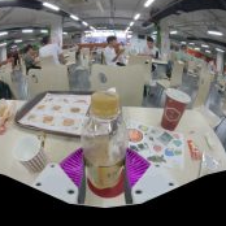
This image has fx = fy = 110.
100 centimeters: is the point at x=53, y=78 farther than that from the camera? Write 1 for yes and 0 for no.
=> 0
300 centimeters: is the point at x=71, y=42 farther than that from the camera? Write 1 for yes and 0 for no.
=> 1
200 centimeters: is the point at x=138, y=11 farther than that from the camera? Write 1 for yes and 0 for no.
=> 1
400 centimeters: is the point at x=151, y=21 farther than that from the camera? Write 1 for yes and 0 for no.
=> 1
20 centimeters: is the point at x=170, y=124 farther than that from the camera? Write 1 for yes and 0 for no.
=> 1
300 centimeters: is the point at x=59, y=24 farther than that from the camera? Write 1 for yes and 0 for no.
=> 1
